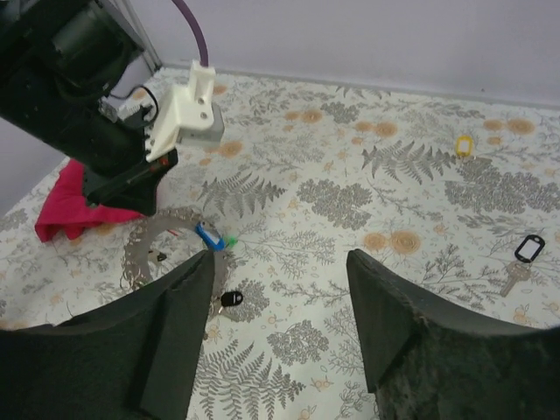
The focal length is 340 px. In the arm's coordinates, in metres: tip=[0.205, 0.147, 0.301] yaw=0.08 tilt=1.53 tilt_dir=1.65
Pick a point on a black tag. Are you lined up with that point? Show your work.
Black tag: at (230, 297)
Spot straight below the gripper: (335, 391)
Error right in the picture ≈ -0.132 m
Error up in the picture ≈ 0.120 m
Picture right, in the arm's axes = (cos(yaw), sin(yaw)) = (cos(0.08), sin(0.08)) = (0.997, 0.080)
Picture up, in the arm's axes = (-sin(yaw), cos(yaw)) = (-0.080, 0.997)
Move = error right × picture right + error up × picture up = -0.132 × (0.997, 0.080) + 0.120 × (-0.080, 0.997) = (-0.141, 0.109) m
Goal = tip + move = (0.205, 0.147) + (-0.141, 0.109) = (0.064, 0.256) m
Length of the move = √((-0.141)² + 0.109²) = 0.178 m
Lined up (within 0.02 m)? 0.178 ≥ 0.02, so no
